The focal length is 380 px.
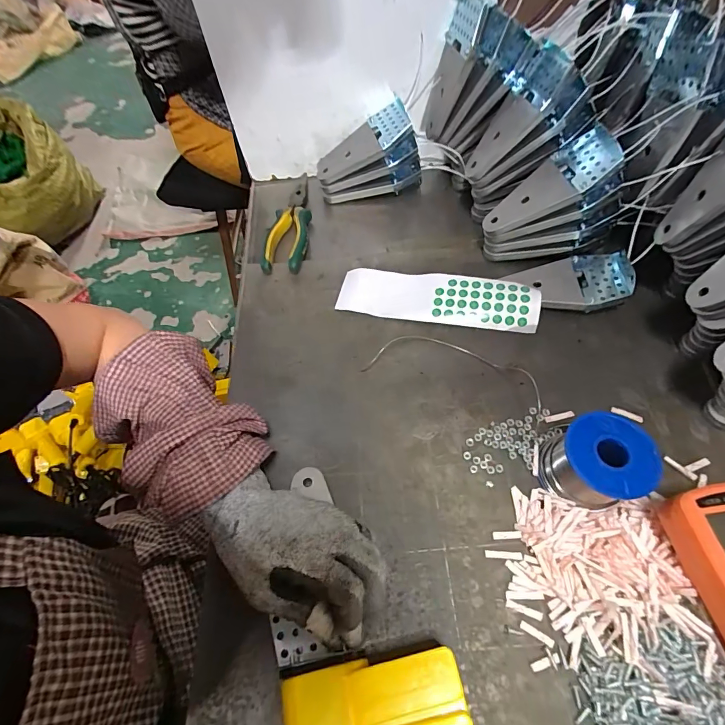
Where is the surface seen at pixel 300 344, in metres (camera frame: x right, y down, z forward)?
(-0.069, -0.020, 0.423)

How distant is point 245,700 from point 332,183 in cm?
54.7

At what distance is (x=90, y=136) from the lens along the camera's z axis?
2183 mm

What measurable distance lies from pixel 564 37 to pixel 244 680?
27.50 inches

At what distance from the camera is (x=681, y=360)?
1.276 feet

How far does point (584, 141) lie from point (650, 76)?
6.9 centimetres

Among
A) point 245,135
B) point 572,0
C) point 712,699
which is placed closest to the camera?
point 712,699

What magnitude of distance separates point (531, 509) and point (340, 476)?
0.17 m

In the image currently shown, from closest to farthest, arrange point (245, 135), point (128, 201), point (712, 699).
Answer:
point (712, 699) → point (245, 135) → point (128, 201)

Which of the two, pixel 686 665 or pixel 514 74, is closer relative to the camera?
pixel 686 665

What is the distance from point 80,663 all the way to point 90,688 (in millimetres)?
20

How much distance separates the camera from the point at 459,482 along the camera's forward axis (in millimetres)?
342

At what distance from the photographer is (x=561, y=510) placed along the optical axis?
12.34 inches

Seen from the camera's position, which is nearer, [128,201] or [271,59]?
[271,59]

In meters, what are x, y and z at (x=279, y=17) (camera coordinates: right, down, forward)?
(-0.090, -0.373, 0.412)

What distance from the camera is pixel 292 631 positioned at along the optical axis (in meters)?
0.27

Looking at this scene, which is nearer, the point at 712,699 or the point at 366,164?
the point at 712,699

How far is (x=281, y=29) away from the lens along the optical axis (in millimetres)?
426

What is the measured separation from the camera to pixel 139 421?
327 millimetres

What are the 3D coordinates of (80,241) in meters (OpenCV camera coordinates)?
(-1.249, -0.537, 1.690)

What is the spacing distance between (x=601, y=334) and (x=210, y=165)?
3.289 feet

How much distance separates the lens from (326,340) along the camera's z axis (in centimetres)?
42.7

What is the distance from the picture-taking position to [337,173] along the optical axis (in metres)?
0.51
